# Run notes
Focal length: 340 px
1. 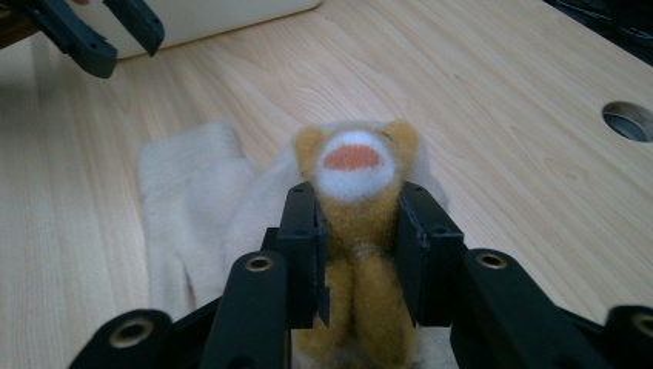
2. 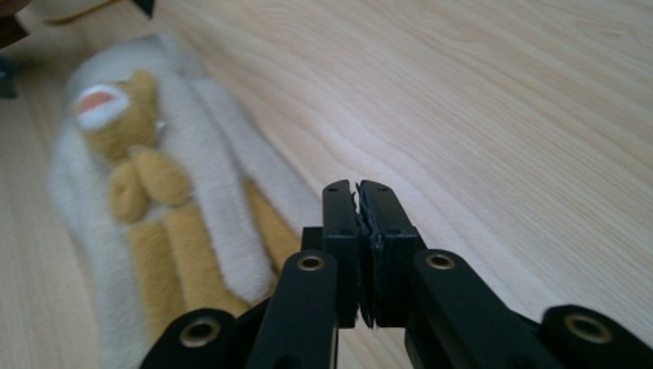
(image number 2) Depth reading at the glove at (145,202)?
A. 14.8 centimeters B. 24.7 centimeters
A
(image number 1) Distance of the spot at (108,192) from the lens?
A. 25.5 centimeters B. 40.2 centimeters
A
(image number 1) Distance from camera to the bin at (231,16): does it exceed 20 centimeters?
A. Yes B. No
A
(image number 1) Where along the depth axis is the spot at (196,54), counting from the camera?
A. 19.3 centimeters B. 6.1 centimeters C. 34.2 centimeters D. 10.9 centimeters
C
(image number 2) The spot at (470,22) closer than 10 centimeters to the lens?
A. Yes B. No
B
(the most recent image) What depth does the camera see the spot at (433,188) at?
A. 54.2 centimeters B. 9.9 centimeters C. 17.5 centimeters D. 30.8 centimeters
C
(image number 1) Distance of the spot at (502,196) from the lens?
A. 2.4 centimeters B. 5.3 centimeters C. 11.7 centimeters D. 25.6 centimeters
D
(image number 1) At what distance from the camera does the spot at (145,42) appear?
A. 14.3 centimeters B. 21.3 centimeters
B
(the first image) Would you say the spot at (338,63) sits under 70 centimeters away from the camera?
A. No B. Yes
B
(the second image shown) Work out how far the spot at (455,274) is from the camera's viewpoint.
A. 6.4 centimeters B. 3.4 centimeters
A
